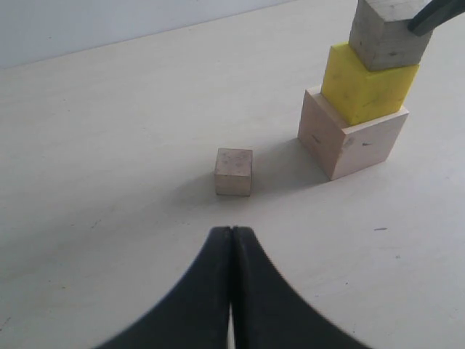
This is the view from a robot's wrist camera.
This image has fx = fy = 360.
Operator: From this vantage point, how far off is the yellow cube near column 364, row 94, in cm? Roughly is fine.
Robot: I'd estimate 34 centimeters.
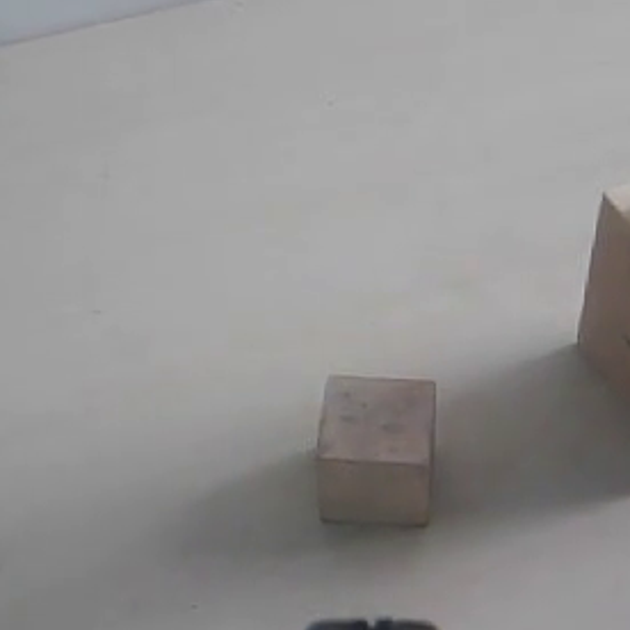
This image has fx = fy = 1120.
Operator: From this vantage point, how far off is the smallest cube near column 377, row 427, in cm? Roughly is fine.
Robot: I'd estimate 39 centimeters.
